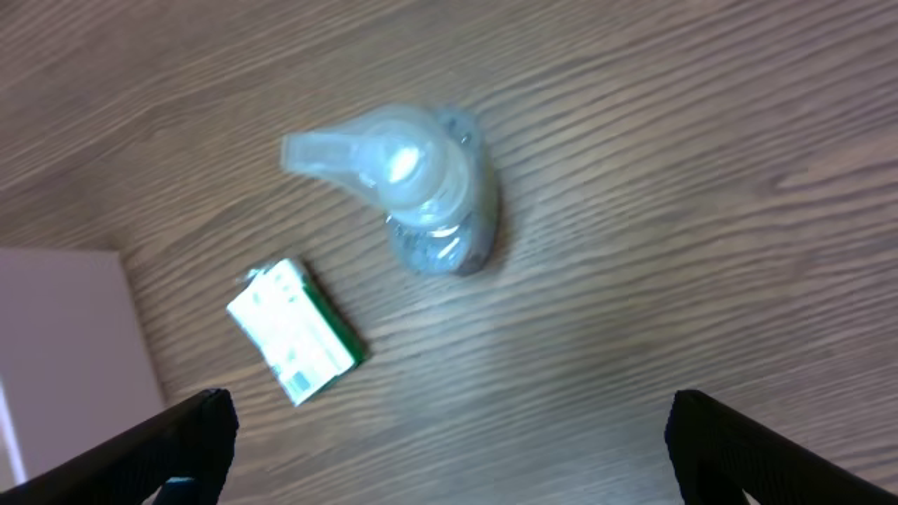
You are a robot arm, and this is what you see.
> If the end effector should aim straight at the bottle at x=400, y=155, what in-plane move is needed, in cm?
Left 1.5cm, up 3.7cm.
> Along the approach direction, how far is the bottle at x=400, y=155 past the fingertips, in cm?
About 8.0cm.
